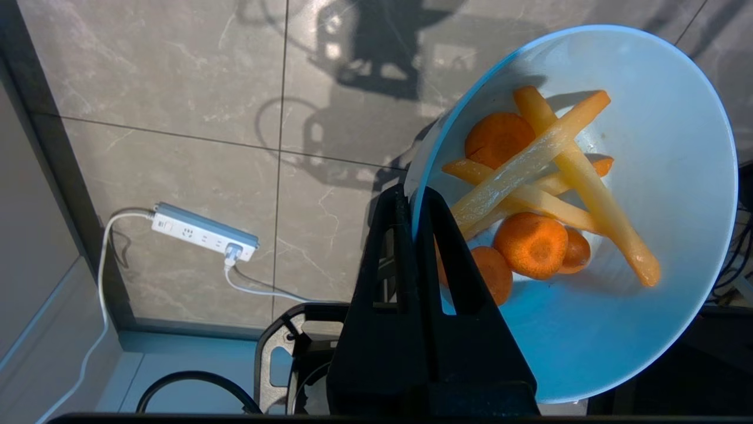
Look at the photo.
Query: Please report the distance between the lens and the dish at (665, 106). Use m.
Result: 0.138m
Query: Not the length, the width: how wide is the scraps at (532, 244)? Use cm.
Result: 2.9cm
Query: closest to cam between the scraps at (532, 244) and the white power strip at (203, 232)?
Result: the scraps
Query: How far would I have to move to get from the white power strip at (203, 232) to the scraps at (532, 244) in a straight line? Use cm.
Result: 76.5cm
